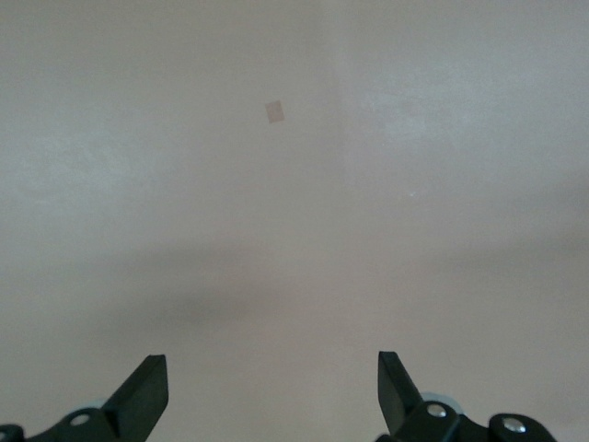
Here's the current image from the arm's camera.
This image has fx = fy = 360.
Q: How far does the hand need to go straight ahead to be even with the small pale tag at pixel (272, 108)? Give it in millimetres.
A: 390 millimetres.
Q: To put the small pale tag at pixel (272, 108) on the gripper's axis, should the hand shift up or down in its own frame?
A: You'd move up.
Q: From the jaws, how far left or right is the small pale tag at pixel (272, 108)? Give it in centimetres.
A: Looks like 2.7 centimetres to the left.
